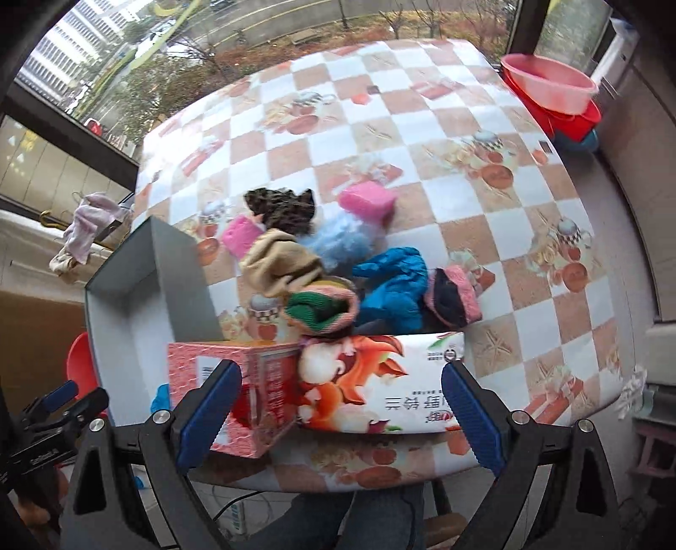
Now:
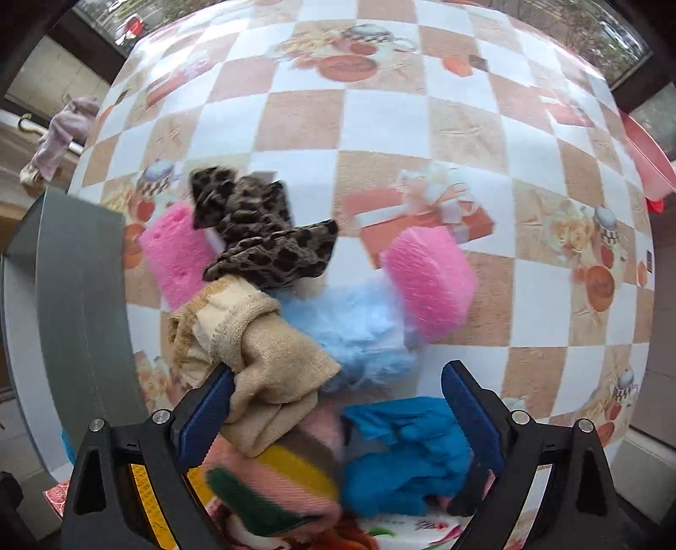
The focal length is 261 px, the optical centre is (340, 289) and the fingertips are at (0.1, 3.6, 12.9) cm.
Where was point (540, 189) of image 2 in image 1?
[426, 142]
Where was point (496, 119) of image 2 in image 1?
[389, 119]
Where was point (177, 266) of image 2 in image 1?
[247, 243]
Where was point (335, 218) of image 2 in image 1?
[320, 195]
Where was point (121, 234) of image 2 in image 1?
[196, 248]
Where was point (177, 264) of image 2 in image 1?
[246, 242]
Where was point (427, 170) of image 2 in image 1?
[358, 160]
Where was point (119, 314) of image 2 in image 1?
[204, 294]
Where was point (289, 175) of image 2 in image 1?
[292, 186]
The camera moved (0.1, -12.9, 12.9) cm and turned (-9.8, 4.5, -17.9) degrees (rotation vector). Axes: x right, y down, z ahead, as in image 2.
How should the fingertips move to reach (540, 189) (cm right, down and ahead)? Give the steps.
In image 1: (426, 142)
Lens distortion: too large to triangulate
Depth ≈ 15.1 cm
Right of the camera ≈ 15.9 cm
Down from the camera ≈ -7.9 cm
Offset = (right, down, depth) - fingertips = (15.9, -7.9, 15.1) - (0.1, 3.6, 12.9) = (15.8, -11.5, 2.2) cm
Between the fingers? no
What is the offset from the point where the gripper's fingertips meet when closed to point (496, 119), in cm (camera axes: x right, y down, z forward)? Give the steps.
In image 1: (389, 119)
Lens distortion: too large to triangulate
Depth ≈ 15.4 cm
Right of the camera ≈ 13.0 cm
Down from the camera ≈ -14.1 cm
Offset = (right, down, depth) - fingertips = (13.0, -14.1, 15.4) - (0.1, 3.6, 12.9) = (12.9, -17.7, 2.5) cm
Between the fingers? no
